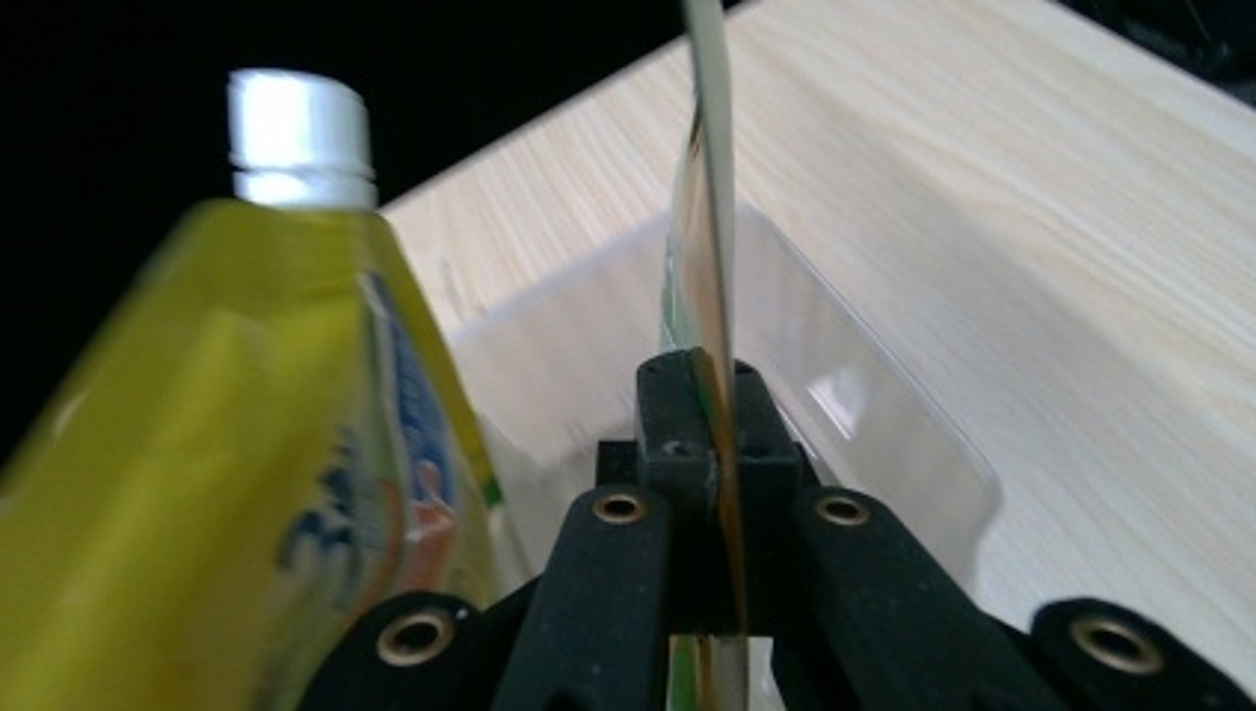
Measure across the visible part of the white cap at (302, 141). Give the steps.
Actual size ≈ 2.2 cm
Endpoints: (302, 72), (302, 205)
Size in the image = 205 - 72 = 133 px
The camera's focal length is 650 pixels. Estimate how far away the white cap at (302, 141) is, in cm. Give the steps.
Depth = focal length · actual size / size in the image = 650 · 2.2 / 133 = 10.8 cm
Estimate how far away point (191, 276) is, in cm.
8.4
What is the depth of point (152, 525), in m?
0.07
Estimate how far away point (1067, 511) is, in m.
0.22
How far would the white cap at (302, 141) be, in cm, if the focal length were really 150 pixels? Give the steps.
Depth = focal length · actual size / size in the image = 150 · 2.2 / 133 = 2.5 cm
